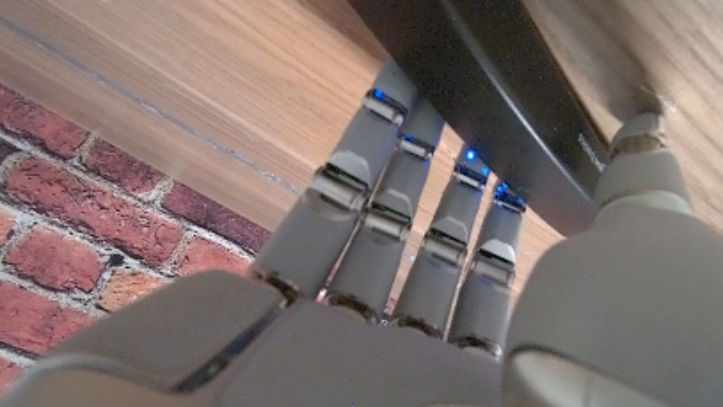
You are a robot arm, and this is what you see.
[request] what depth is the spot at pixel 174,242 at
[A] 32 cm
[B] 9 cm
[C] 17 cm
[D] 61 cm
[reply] D
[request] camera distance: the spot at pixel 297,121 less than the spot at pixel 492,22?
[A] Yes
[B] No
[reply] B
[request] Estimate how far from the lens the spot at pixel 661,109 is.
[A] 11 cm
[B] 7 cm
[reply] A
